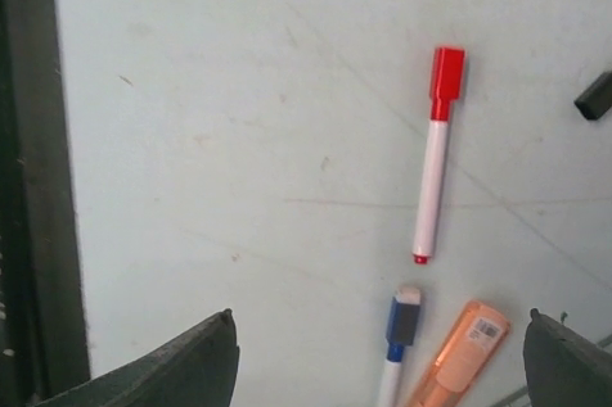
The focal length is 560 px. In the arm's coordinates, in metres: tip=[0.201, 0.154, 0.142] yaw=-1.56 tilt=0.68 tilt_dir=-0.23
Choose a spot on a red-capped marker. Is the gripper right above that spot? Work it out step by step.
Red-capped marker: at (446, 78)
Spot straight below the gripper: (329, 231)
Offset right in the image ≈ 0.054 m
Offset up in the image ≈ 0.073 m
Image right, in the arm's axes = (cos(yaw), sin(yaw)) = (cos(-1.56), sin(-1.56)) = (0.011, -1.000)
Image up, in the arm's axes = (-sin(yaw), cos(yaw)) = (1.000, 0.011)
Move = offset right * image right + offset up * image up = 0.054 * (0.011, -1.000) + 0.073 * (1.000, 0.011) = (0.074, -0.053) m
Target = tip + move = (0.201, 0.154) + (0.074, -0.053) = (0.275, 0.101) m
Distance to move = sqrt(0.074^2 + (-0.053)^2) = 0.091 m
Lined up (within 0.02 m)? 0.091 >= 0.02, so no
